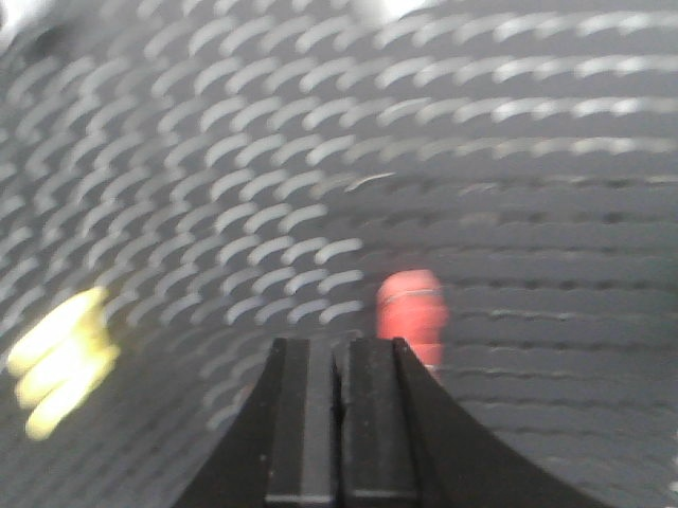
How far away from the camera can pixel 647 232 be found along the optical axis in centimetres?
23.3

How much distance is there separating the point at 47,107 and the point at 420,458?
0.819 ft

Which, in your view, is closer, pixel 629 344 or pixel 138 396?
pixel 629 344

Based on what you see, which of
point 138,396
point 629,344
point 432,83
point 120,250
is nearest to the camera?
point 432,83

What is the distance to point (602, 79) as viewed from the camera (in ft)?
0.712

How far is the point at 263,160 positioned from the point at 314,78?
0.144 feet

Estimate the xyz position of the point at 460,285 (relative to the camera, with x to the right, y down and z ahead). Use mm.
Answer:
(58, 22, 251)

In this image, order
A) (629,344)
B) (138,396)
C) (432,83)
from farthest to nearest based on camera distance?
(138,396), (629,344), (432,83)

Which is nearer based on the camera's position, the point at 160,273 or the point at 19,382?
the point at 160,273

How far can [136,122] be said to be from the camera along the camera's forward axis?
24.9 centimetres

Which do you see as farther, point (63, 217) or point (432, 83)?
point (63, 217)

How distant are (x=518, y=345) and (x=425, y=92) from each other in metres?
0.128

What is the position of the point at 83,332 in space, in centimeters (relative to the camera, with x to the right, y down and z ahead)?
(-13.5, 5.0, 28.3)

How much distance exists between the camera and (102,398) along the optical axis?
0.301m

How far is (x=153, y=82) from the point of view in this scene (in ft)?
0.797

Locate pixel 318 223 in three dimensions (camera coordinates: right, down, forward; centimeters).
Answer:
(-1.0, -0.7, 25.2)

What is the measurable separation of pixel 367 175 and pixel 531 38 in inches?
3.44

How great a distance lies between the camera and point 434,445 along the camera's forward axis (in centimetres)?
7.3

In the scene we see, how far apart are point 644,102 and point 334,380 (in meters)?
0.193

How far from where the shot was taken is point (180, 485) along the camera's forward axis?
1.024 feet

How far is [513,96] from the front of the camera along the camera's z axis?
0.732 ft

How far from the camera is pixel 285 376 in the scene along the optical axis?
0.313 ft

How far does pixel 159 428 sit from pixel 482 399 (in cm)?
17.9
